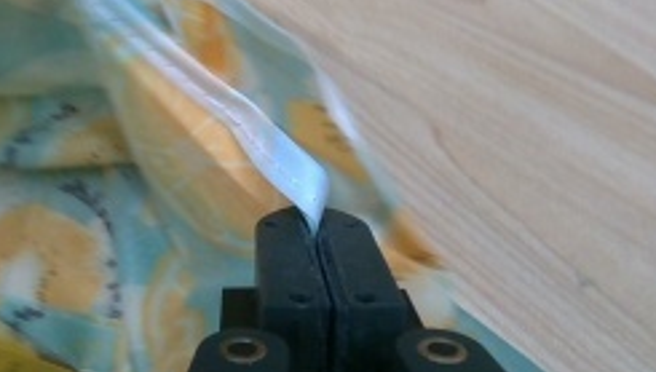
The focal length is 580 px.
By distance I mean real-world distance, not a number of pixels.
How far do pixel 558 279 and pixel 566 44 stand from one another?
0.075m

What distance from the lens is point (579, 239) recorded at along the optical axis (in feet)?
0.530

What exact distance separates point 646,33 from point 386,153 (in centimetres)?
8.9

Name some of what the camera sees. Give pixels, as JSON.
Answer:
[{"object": "hem", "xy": [279, 161]}]

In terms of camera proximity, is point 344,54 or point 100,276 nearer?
point 100,276

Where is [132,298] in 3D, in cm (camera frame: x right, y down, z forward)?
(-5.2, 3.0, 14.8)

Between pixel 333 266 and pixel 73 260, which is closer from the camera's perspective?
pixel 333 266

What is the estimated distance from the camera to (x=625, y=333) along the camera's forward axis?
0.151 meters

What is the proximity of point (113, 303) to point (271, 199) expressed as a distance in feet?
0.199

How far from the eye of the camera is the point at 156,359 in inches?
5.34

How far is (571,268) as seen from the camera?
15.8 cm

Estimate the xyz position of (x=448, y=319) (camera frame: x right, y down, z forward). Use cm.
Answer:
(3.0, 3.4, 14.9)

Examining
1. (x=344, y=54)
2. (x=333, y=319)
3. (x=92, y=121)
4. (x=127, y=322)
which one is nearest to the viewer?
(x=333, y=319)

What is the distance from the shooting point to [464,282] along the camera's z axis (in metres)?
0.155

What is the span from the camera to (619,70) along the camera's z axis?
18.5 cm

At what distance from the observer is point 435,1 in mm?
195

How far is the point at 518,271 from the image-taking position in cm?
15.7

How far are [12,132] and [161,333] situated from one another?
78 millimetres
